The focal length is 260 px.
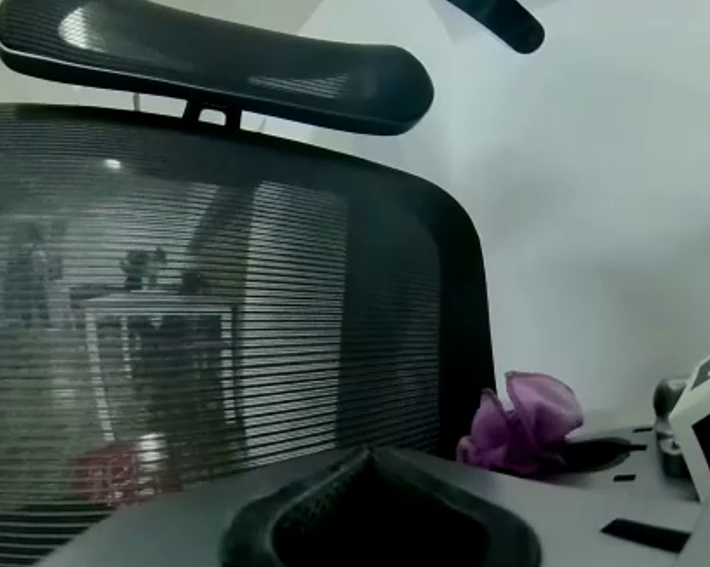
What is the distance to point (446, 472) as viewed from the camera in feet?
0.231

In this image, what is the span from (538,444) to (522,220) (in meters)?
0.314

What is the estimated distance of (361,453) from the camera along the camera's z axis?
87mm

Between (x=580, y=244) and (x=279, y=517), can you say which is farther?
(x=580, y=244)

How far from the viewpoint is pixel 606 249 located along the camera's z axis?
25.5 centimetres

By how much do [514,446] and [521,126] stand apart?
0.445 m

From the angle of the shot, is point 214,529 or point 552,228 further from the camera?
point 552,228

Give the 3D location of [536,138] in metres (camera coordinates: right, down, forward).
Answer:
(0.266, -0.229, 0.328)

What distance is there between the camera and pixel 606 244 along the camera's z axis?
10.06 inches

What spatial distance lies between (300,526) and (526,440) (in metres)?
0.132

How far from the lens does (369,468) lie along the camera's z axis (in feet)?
0.275

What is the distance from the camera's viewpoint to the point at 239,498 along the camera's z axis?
58 mm

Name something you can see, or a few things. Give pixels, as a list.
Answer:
- padded black headrest [211, 47]

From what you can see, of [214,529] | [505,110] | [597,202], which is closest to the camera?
[214,529]

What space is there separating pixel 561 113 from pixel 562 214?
6.50 inches

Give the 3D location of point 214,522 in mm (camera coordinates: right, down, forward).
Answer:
(-37, 59, 46)

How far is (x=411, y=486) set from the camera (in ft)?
0.220

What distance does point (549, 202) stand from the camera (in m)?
0.311
